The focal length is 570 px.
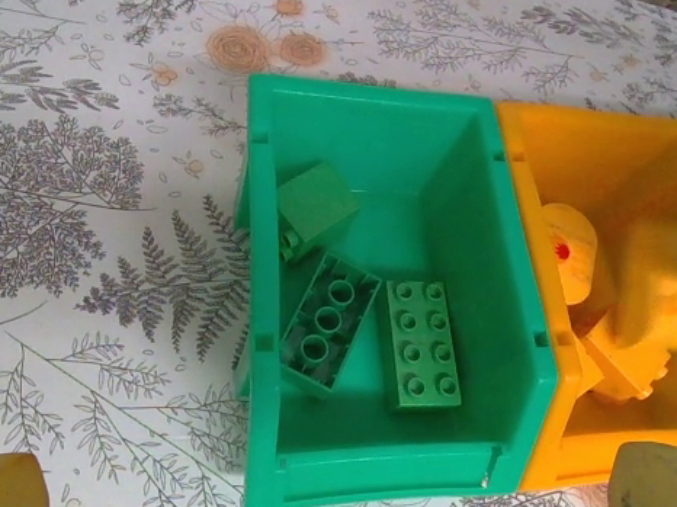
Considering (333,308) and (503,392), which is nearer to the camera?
(503,392)

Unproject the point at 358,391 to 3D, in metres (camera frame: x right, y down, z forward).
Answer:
(0.010, 0.069, 0.280)

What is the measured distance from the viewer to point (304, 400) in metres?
0.272

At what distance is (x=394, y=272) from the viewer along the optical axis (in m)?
0.312

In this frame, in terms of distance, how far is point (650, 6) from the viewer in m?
0.494

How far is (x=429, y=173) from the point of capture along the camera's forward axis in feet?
1.041

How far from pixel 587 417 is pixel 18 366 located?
0.286 metres

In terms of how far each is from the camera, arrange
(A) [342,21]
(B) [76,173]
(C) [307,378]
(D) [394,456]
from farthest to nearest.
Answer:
(A) [342,21], (B) [76,173], (C) [307,378], (D) [394,456]

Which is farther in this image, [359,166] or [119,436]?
[359,166]

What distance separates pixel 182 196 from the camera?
30.6cm

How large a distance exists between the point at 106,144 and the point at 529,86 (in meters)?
0.290

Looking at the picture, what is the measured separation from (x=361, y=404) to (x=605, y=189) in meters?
0.203

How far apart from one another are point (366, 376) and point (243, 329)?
6.7 centimetres

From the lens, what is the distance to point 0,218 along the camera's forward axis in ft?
0.903

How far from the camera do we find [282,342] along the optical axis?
26.4cm

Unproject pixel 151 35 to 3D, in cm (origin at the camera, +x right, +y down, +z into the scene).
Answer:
(-11.6, -13.5, 34.8)

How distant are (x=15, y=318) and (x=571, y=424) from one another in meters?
0.283

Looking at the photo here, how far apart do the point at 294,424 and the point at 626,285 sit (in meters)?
0.183

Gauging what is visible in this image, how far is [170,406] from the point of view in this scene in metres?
0.258

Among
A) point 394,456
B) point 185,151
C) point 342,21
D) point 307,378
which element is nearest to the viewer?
point 394,456

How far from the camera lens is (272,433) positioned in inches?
8.07

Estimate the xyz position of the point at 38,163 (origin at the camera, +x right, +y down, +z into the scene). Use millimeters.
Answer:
(-159, -48, 293)

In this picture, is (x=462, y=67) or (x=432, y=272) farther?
(x=462, y=67)
